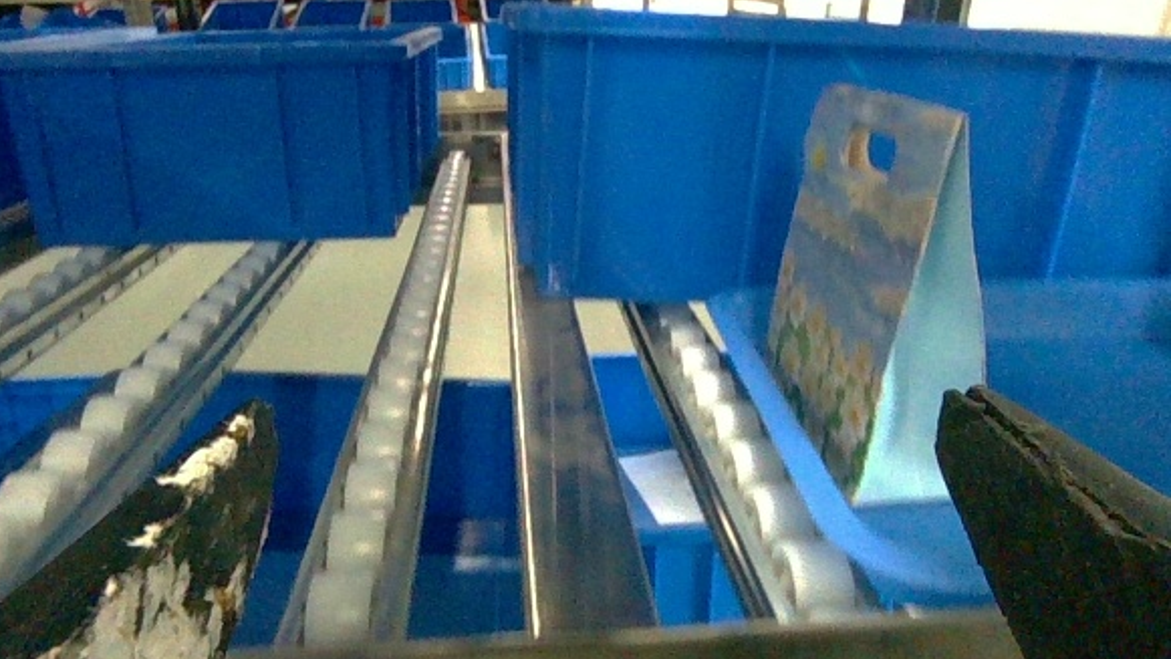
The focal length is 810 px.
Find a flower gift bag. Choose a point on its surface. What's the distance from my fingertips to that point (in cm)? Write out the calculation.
Where the fingertips would meet: at (617, 421), depth ≈ 10.0 cm
Flower gift bag: at (877, 309), depth ≈ 30.4 cm
Ahead = object depth - fingertip depth = 30.4 - 10.0 = 20.4 cm
Right of the fingertips ≈ 11.6 cm
Down from the fingertips ≈ 0.4 cm
Straight-line distance = √(ahead² + right² + down²) = √(20.4² + 11.6² + 0.4²) = 23.5 cm
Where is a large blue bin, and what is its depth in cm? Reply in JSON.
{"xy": [658, 184], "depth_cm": 46.7}
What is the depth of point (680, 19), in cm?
43.1
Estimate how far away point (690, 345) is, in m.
0.48
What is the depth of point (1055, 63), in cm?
46.4
